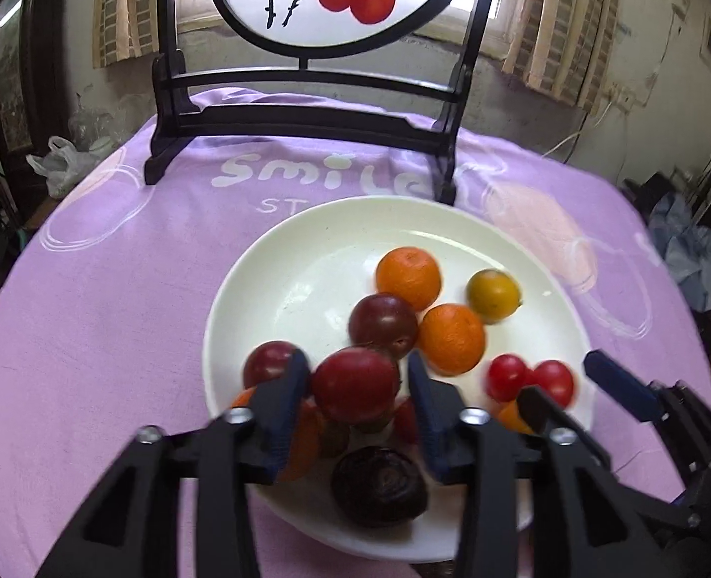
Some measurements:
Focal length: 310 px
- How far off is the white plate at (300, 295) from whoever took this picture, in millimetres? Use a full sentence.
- The white plate at (300, 295) sits 209 mm from the camera.
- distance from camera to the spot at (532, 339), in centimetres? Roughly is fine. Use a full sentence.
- The spot at (532, 339) sits 21 cm from the camera.
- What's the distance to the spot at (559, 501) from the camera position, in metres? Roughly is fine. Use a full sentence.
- In this image, the depth of the spot at (559, 501) is roughly 0.04 m.
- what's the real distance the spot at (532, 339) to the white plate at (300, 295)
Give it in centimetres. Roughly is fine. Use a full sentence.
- In the real scene, the spot at (532, 339) and the white plate at (300, 295) are separated by 18 cm, point to point.
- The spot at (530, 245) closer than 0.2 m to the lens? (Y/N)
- N
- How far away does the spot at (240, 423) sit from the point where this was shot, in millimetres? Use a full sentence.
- The depth of the spot at (240, 423) is 74 mm.
